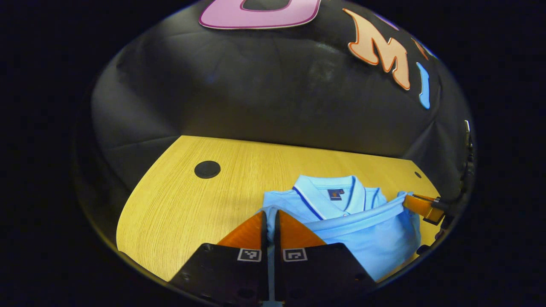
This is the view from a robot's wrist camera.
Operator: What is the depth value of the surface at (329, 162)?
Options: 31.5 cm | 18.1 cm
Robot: 31.5 cm
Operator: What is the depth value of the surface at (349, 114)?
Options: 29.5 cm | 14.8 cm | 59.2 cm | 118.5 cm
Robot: 29.5 cm
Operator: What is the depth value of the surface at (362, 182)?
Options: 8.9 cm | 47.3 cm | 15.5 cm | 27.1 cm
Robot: 27.1 cm
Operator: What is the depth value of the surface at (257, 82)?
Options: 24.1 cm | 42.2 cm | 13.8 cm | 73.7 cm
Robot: 24.1 cm
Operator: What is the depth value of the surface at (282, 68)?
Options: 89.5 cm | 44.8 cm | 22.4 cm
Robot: 22.4 cm
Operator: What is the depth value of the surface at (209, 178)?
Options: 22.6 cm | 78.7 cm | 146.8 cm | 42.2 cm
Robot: 22.6 cm
